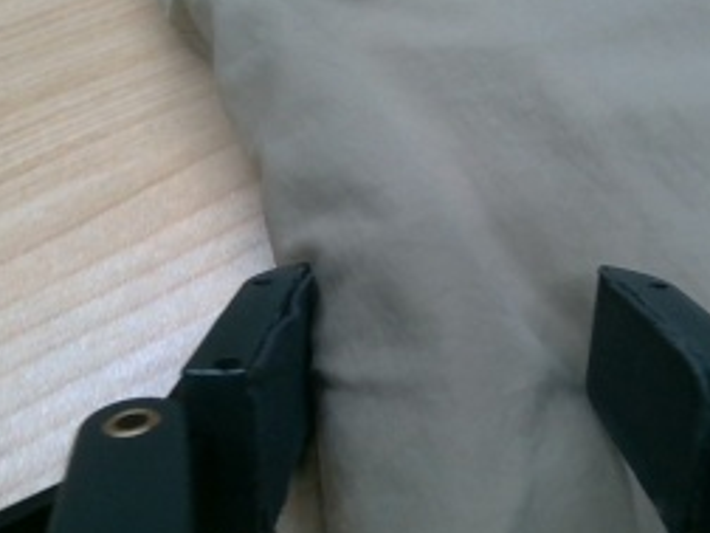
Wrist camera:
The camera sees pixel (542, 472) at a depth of 86 mm.
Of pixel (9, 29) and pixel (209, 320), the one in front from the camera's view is pixel (209, 320).
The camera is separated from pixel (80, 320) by 117 mm.
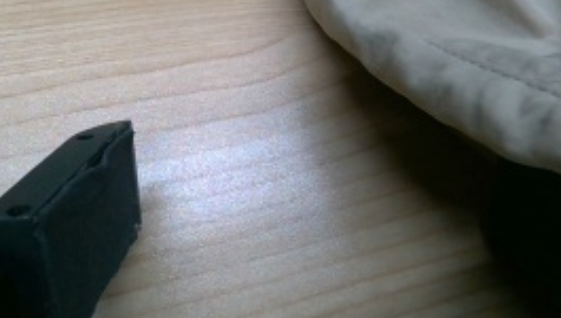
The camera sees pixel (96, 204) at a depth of 73 mm.
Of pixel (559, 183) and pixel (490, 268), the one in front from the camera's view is pixel (559, 183).
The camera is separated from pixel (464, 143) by 117 mm.
